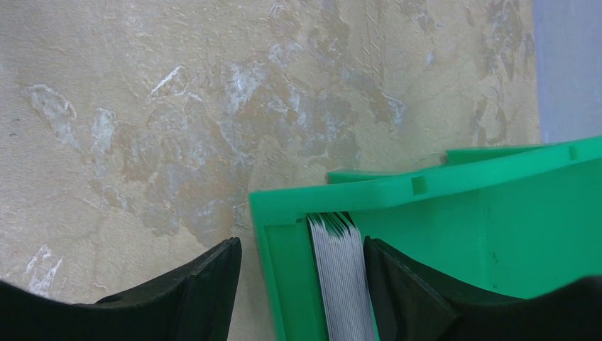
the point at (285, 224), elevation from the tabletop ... 4.5cm
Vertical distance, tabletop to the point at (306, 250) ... 4.9cm
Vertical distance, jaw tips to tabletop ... 3.6cm
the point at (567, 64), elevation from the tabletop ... 1.9cm
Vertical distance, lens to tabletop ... 17.4cm
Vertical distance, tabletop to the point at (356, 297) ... 6.0cm
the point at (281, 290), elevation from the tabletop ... 3.8cm
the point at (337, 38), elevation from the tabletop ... 0.0cm
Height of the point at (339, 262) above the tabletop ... 5.8cm
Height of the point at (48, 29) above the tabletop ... 0.0cm
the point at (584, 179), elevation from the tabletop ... 6.9cm
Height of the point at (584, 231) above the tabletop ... 6.7cm
